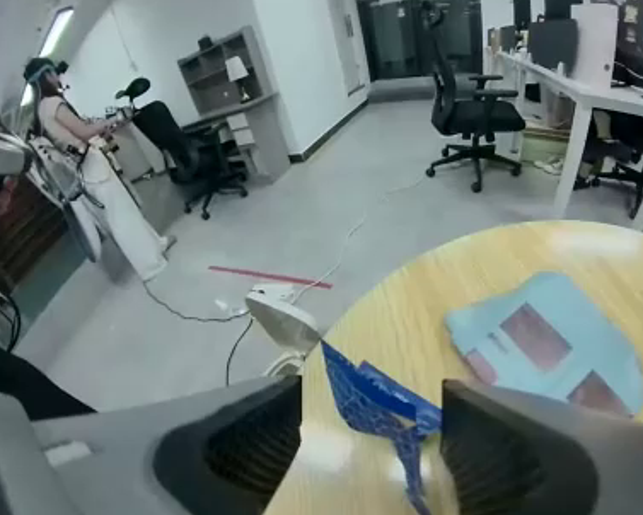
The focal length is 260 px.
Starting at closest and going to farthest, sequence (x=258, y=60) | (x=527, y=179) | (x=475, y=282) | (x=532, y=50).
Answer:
(x=475, y=282)
(x=532, y=50)
(x=527, y=179)
(x=258, y=60)

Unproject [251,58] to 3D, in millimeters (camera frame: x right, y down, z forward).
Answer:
(-607, -1552, 1749)

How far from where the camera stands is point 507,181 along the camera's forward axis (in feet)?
4.505

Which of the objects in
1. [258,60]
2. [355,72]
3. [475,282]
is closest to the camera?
[475,282]

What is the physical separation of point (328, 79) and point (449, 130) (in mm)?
1847

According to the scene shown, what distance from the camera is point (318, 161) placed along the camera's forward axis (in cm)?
232.4

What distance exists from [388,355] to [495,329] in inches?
3.54

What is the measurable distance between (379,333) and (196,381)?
1140mm

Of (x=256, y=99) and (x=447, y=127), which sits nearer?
(x=447, y=127)

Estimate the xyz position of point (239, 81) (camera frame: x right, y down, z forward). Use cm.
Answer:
(-71.7, -143.0, 187.5)

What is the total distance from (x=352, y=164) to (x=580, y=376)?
7.043ft

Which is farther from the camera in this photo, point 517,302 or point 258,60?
point 258,60

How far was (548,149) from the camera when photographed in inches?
51.41

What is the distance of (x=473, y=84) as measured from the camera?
2.855 metres

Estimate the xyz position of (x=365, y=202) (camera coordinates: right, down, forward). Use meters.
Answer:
(0.283, -0.362, 1.628)

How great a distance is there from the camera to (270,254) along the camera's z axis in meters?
1.520

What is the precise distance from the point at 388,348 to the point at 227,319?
119.7 cm

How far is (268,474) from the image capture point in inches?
2.80

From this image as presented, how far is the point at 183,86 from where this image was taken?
2.201m

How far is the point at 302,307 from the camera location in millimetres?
1175

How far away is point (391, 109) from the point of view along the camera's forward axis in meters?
3.021

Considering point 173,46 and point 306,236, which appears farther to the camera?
point 173,46

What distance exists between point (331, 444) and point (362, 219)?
4.639ft
